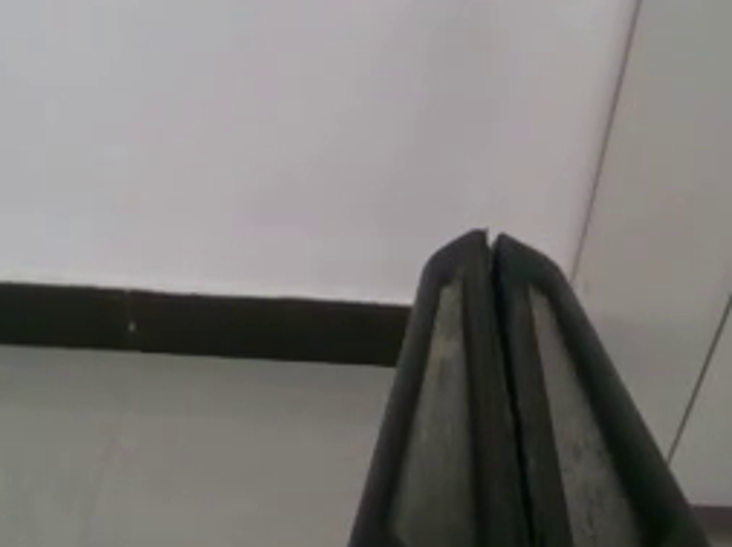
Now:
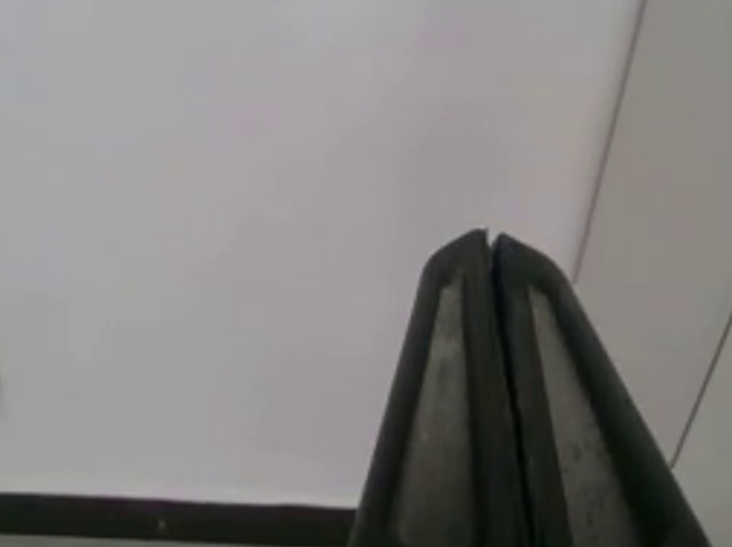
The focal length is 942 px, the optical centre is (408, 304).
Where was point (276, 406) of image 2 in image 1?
[273, 149]
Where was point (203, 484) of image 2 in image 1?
[183, 269]
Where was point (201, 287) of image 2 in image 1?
out of view
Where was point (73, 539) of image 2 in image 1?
[24, 349]
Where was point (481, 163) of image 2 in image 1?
out of view
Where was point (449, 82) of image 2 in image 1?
out of view
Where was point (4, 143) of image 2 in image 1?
out of view
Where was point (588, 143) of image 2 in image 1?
out of view
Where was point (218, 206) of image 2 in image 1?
out of view
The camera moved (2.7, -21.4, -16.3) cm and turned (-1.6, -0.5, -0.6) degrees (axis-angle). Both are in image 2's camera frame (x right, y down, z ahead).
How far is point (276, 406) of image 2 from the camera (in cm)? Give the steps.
Match in image 1: (273, 149)
Lens distortion: small
With the camera's turn undone = (273, 149) rotated by (1.6, 0.5, 0.6) degrees = (282, 121)
Parallax in y = 121 − 406 = -285 px
Pixels from centre = 121 − 304 = -183 px
Depth = (focal length × move down − pixels from centre × move ahead) / parallax = (942 × (-21.4) − (-183) × (-16.3)) / (-285) = (-20158.8 − 2982.9) / (-285) = -23141.7 / (-285) = 81.2 cm
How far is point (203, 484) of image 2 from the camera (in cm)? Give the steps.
Match in image 1: (183, 269)
Lens distortion: small
With the camera's turn undone = (183, 269) rotated by (1.6, 0.5, 0.6) degrees = (192, 240)
Parallax in y = 240 − 484 = -244 px
Pixels from centre = 240 − 304 = -64 px
Depth = (focal length × move down − pixels from centre × move ahead) / parallax = (942 × (-21.4) − (-64) × (-16.3)) / (-244) = (-20158.8 − 1043.2) / (-244) = -21202 / (-244) = 86.9 cm
